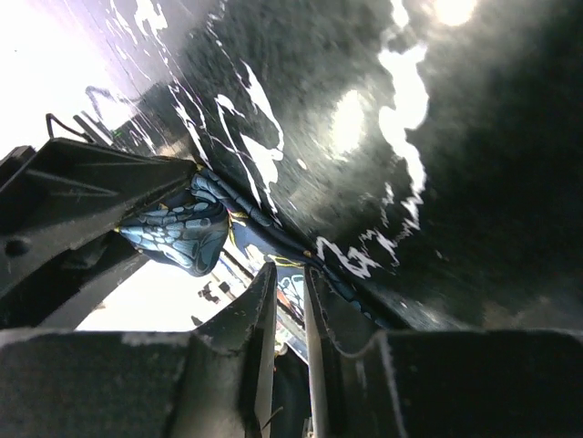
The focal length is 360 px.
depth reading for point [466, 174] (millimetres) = 52
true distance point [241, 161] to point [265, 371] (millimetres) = 69
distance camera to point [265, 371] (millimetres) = 89
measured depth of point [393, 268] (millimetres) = 95
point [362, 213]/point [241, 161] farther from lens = point [241, 161]
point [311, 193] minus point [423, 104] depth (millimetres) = 50
